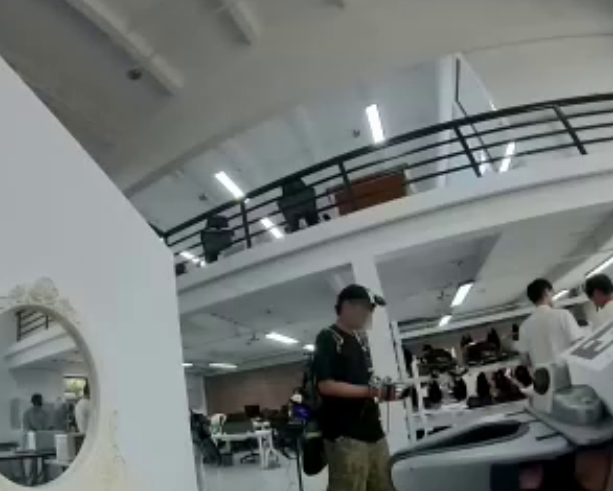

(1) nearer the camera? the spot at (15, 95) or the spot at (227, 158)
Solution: Comparing how far the spot at (15, 95) and the spot at (227, 158) are from the camera, the nearer is the spot at (15, 95).
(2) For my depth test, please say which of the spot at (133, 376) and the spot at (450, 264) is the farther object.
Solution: Comparing the spot at (450, 264) and the spot at (133, 376), the more distant object is the spot at (450, 264).
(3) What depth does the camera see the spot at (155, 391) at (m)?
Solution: The depth of the spot at (155, 391) is 1.16 m.
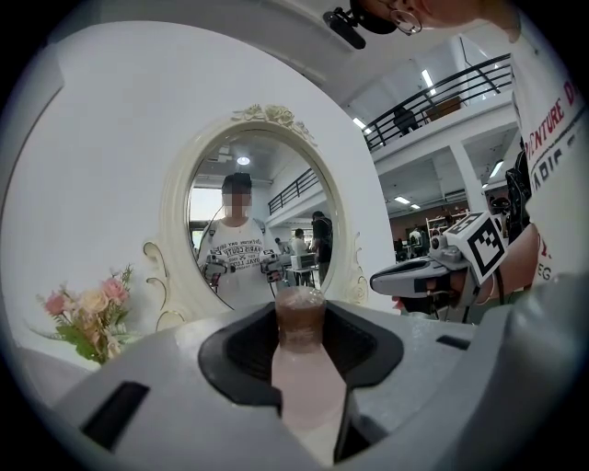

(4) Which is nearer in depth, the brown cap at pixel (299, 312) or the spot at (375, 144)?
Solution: Comparing how far the brown cap at pixel (299, 312) and the spot at (375, 144) are from the camera, the nearer is the brown cap at pixel (299, 312).
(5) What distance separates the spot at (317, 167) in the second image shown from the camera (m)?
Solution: The camera is separated from the spot at (317, 167) in the second image shown by 0.50 m.
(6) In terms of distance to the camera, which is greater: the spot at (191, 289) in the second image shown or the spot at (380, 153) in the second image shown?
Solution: Given the spot at (191, 289) in the second image shown and the spot at (380, 153) in the second image shown, the farther one from the lens is the spot at (380, 153) in the second image shown.
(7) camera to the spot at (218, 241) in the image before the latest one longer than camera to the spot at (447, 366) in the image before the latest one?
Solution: Yes
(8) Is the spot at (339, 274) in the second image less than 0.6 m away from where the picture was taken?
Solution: Yes
